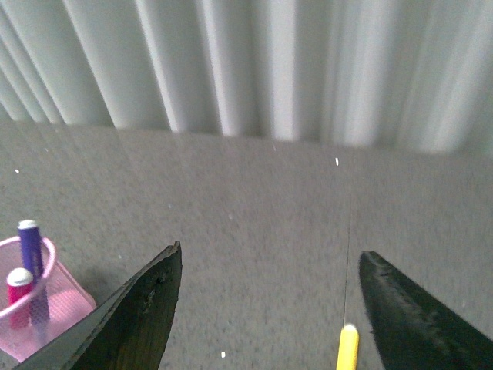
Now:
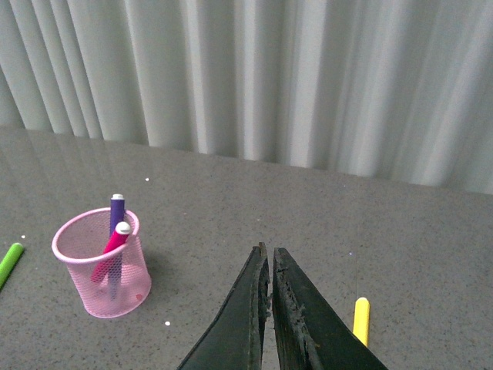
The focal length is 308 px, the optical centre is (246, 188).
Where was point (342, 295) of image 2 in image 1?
[326, 320]
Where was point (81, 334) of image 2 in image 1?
out of view
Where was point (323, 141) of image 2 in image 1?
[311, 108]
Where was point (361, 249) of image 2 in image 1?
[353, 250]
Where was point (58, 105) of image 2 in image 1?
[8, 89]
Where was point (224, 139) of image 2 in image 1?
[197, 113]
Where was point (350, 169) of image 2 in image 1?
[346, 139]
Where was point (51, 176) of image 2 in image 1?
[2, 176]
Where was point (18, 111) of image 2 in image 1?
out of view
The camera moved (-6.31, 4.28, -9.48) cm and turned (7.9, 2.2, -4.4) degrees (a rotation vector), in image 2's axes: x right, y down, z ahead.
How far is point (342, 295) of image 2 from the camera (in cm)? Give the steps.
Same point in image 1: (326, 320)
Lens distortion: small
With the camera's turn undone = (326, 320) rotated by (-7.9, -2.2, 4.4) degrees = (306, 378)
Shift in y = 378 - 295 = 83 px
Pixels from centre = 378 - 188 = 190 px
Depth = (focal length * move down - pixels from centre * move ahead) / shift = (308 * 4.28 - 190 * (-9.48)) / 83 = (1318.24 - (-1801.2)) / 83 = 3119.44 / 83 = 37.6 cm
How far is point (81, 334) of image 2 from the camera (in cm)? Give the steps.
Same point in image 1: out of view, so can't triangulate
Depth by eye ≈ 32.9 cm
